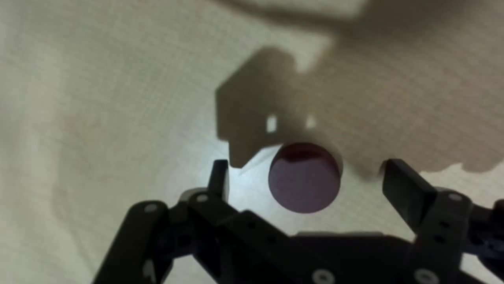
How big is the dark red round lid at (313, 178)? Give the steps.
Actual size ≈ 4.0 cm
Endpoints: (268, 178), (340, 178)
Apparent size = 340 - 268 = 72 px
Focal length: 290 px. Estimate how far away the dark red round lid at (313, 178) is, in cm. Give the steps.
Depth = focal length × actual size / apparent size = 290 × 4.0 / 72 = 16.1 cm
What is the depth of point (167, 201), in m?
0.19
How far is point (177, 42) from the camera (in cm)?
15.8
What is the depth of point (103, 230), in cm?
20.9
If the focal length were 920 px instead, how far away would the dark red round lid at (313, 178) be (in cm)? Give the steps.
Depth = focal length × actual size / apparent size = 920 × 4.0 / 72 = 51.1 cm
